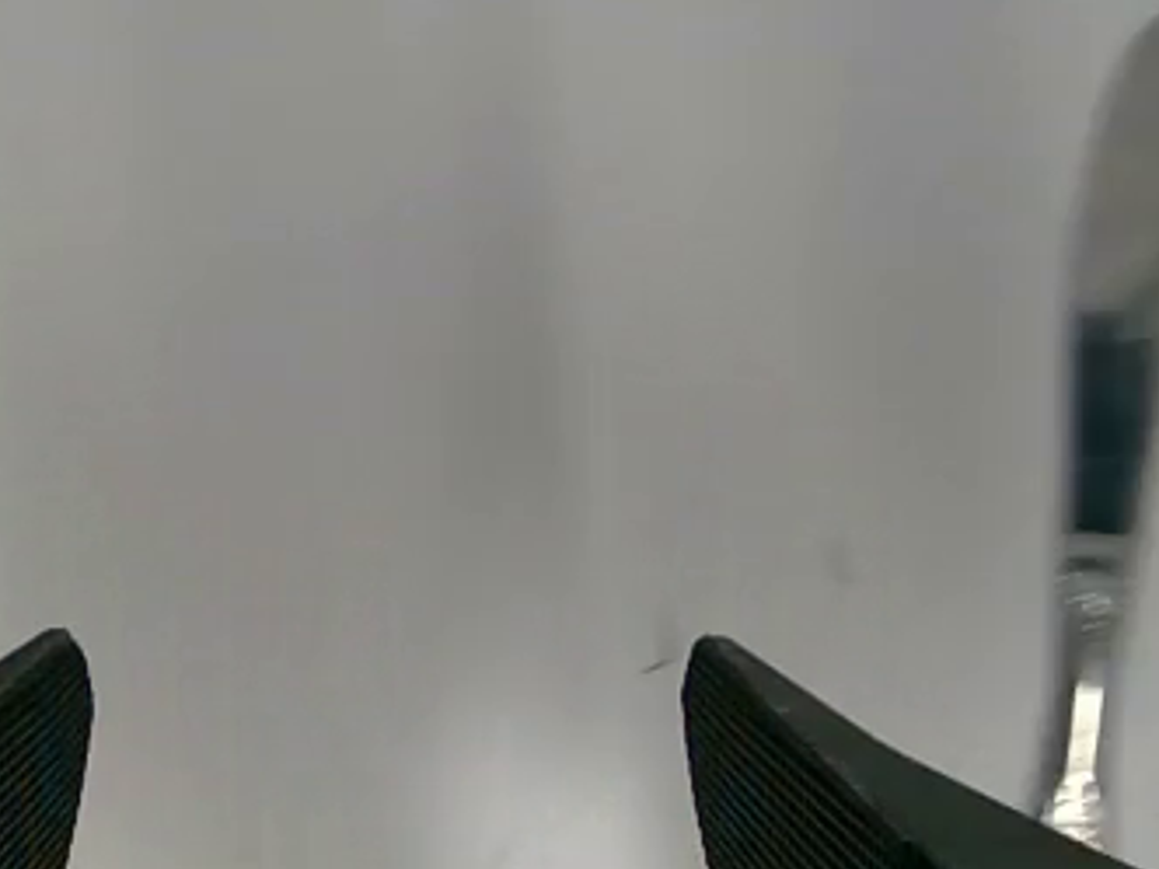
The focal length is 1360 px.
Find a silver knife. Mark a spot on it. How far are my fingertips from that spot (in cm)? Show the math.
Where the fingertips would meet: at (374, 655), depth: about 14.9 cm
Silver knife: at (1122, 284), depth: about 29.1 cm
Forward = object depth - fingertip depth = 29.1 - 14.9 = 14.2 cm
Right of the fingertips: about 16.0 cm
Down from the fingertips: about -6.3 cm
Total distance = sqrt(forward^2 + right^2 + down^2) = sqrt(14.2^2 + 16.0^2 + (-6.3)^2) = 22.3 cm
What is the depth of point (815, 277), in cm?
30.5
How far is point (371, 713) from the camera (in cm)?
31.7
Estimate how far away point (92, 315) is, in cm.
34.0
